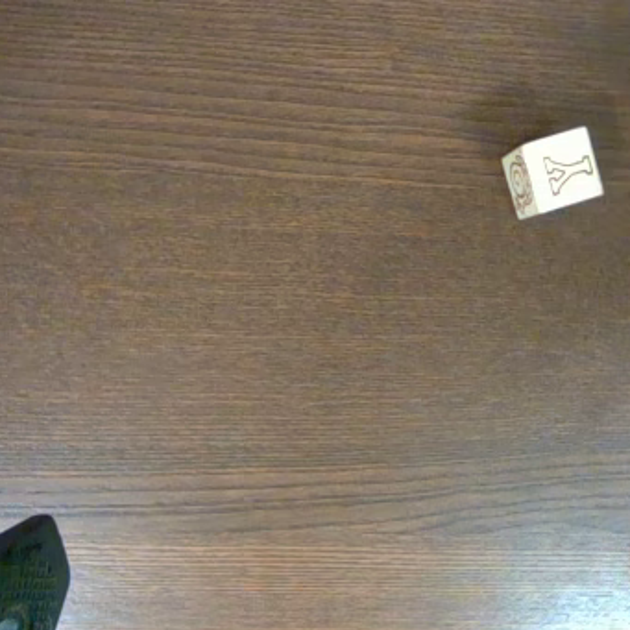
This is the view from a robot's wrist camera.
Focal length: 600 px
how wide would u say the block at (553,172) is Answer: 3.7 cm
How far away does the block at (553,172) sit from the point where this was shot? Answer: 25.6 cm
